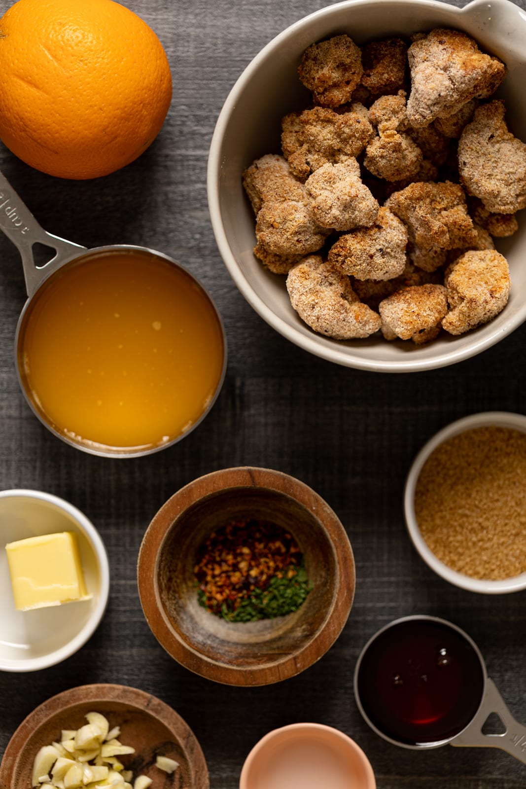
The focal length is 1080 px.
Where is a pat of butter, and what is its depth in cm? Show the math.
Location: (46, 570)
Endpoints: (9, 566), (83, 575)
Span in pixels = sqrt((83 - 9)^2 + (575 - 566)^2) = 75 px
True span ≈ 3.2 cm
Distance = focal length * true span / span in pixels = 1080 * 3.2 / 75 = 46.1 cm
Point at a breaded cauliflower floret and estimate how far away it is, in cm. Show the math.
Location: (448, 75)
Endpoints: (407, 107), (481, 52)
Span in pixels = sqrt((481 - 407)^2 + (107 - 52)^2) = 92 px
True span ≈ 3.4 cm
Distance = focal length * true span / span in pixels = 1080 * 3.4 / 92 = 39.9 cm
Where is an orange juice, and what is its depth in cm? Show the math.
Location: (121, 351)
Endpoints: (18, 346), (223, 356)
Span in pixels = sqrt((223 - 18)^2 + (356 - 346)^2) = 205 px
True span ≈ 8.7 cm
Distance = focal length * true span / span in pixels = 1080 * 8.7 / 205 = 45.8 cm
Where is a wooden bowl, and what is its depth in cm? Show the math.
Location: (257, 637)
Endpoints: (211, 473), (276, 682)
Span in pixels = sqrt((276 - 211)^2 + (682 - 473)^2) = 219 px
True span ≈ 9.2 cm
Distance = focal length * true span / span in pixels = 1080 * 9.2 / 219 = 45.4 cm
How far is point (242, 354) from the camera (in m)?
0.479
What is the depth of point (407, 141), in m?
0.411
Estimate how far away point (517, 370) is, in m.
0.482
